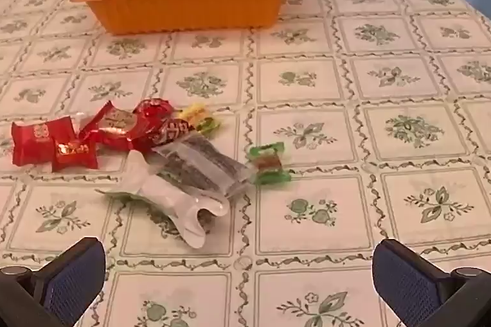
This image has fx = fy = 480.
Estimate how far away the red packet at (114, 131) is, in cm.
43.2
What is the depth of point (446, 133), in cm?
41.3
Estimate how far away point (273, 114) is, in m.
0.456
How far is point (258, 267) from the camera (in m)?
0.329
